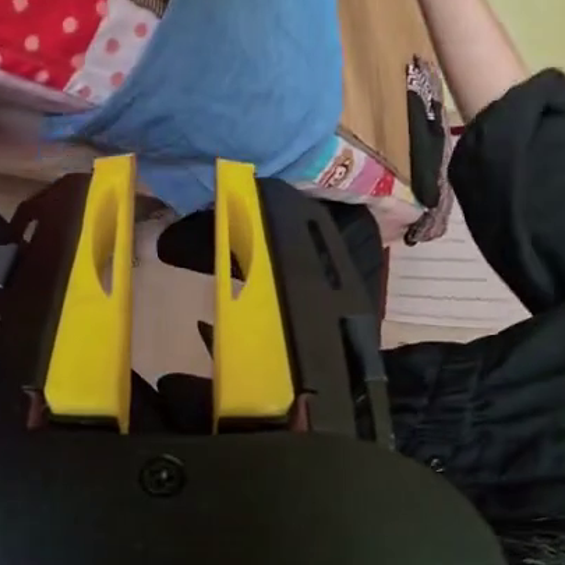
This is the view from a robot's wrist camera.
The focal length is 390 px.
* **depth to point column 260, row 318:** 83 mm
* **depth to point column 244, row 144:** 319 mm
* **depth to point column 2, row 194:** 657 mm
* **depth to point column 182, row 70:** 228 mm
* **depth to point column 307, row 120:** 370 mm
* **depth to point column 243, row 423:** 71 mm
